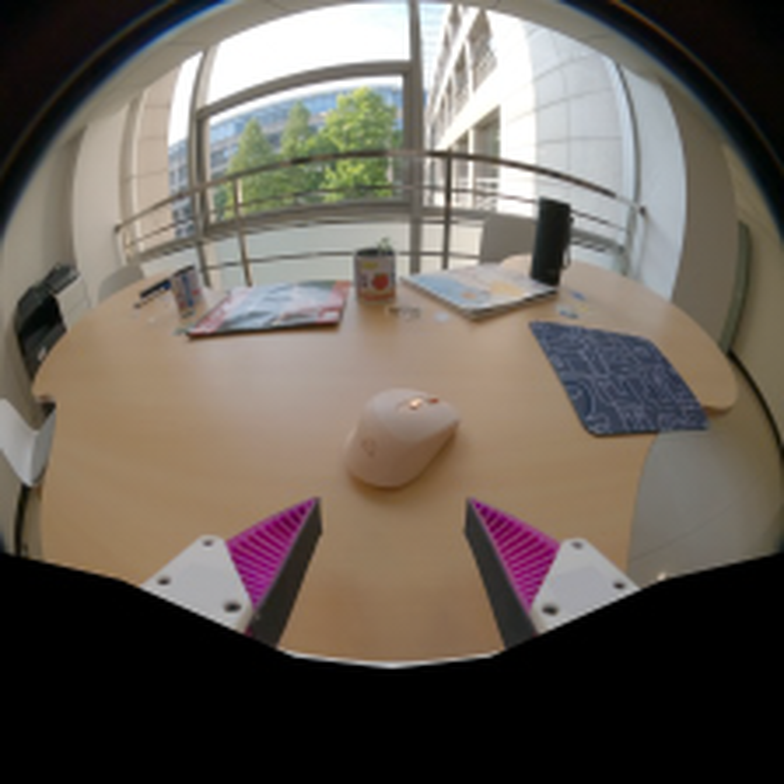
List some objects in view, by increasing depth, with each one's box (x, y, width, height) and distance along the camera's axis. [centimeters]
- beige computer mouse: [346, 388, 112, 98], 23.7 cm
- dark blue mouse pad: [532, 322, 175, 112], 33.7 cm
- pen cup: [354, 248, 42, 53], 46.8 cm
- magazine: [189, 280, 161, 56], 50.2 cm
- pen cup: [172, 266, 31, 52], 53.0 cm
- black cylindrical speaker: [528, 200, 42, 87], 53.2 cm
- magazine: [406, 262, 150, 56], 54.7 cm
- white chair: [480, 214, 56, 48], 123.6 cm

